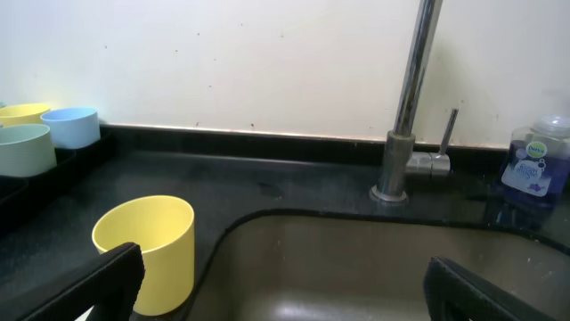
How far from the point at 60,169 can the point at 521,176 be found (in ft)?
2.26

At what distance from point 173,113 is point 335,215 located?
338 millimetres

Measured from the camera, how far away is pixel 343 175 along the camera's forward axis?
0.50m

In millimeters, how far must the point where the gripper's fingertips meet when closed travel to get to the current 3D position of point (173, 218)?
207

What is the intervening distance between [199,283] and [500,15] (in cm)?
54.6

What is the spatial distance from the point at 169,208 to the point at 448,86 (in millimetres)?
459

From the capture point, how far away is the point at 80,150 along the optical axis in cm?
46.2

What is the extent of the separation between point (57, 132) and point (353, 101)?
475mm

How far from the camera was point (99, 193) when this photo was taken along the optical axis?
0.43 metres

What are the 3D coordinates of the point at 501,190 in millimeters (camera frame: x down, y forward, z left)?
(45, 475, -358)

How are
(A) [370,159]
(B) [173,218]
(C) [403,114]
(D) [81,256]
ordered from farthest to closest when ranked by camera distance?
(A) [370,159], (C) [403,114], (D) [81,256], (B) [173,218]

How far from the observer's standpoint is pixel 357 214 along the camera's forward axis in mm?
404

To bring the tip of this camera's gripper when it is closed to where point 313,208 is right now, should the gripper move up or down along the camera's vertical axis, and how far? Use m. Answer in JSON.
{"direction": "down", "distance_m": 0.033}

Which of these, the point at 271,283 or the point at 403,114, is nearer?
the point at 403,114

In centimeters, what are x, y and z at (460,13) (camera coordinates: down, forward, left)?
(-22.2, 43.0, -26.3)

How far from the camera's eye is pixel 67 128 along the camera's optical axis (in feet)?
1.49

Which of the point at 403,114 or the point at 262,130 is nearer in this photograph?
the point at 403,114

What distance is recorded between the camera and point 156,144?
1.772ft

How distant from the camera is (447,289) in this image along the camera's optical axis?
8.6 cm

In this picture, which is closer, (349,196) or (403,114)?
(403,114)

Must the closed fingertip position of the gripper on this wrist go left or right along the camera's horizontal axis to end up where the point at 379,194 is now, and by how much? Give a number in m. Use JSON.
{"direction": "right", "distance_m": 0.144}

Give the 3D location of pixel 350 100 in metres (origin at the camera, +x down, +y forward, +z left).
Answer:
(-0.106, 0.492, -0.113)

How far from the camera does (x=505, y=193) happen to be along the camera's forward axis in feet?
1.54

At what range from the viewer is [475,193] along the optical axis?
1.522 ft

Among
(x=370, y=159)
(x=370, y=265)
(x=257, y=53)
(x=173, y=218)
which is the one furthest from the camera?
(x=370, y=159)

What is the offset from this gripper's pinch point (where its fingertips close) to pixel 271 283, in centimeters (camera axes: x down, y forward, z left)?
(15.8, 35.8, 2.0)

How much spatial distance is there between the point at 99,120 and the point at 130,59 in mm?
140
